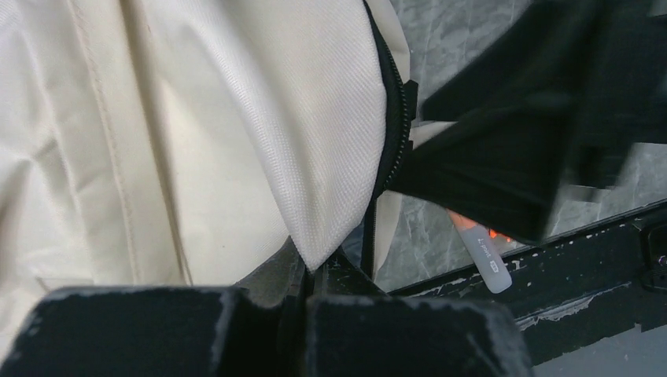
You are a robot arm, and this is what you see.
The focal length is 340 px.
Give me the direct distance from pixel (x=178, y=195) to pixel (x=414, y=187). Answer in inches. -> Approximately 6.6 in
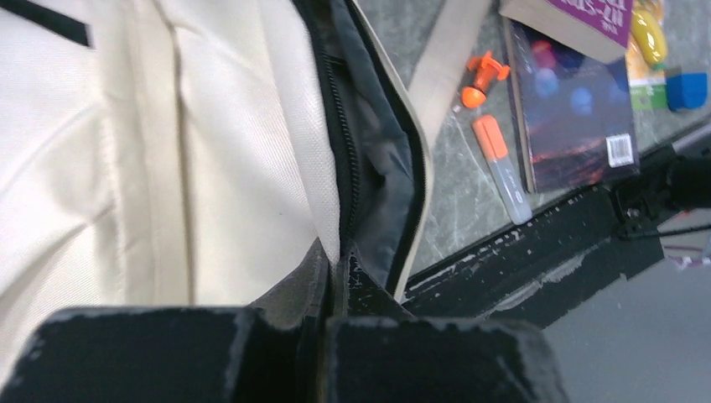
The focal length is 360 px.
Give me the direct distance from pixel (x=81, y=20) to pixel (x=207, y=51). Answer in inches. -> Approximately 3.5 in
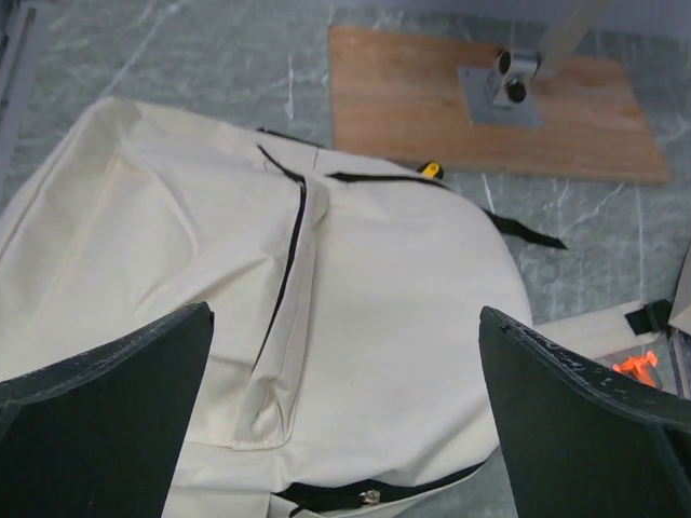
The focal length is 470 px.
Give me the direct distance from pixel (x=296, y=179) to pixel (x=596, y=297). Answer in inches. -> Approximately 13.8 in
